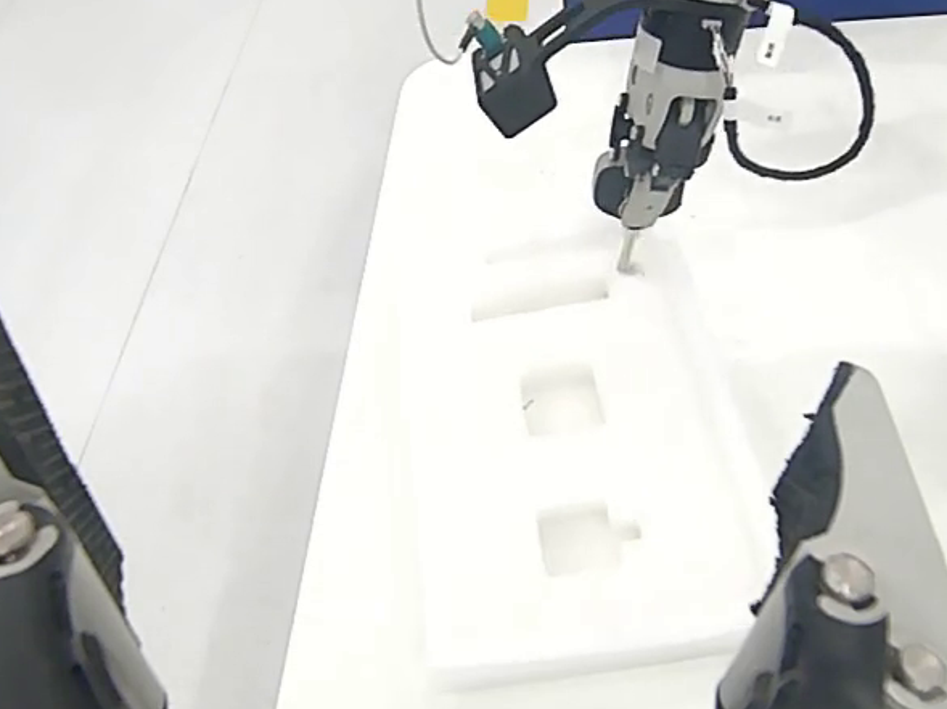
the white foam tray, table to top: 3.0cm
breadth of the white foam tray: 20.2cm
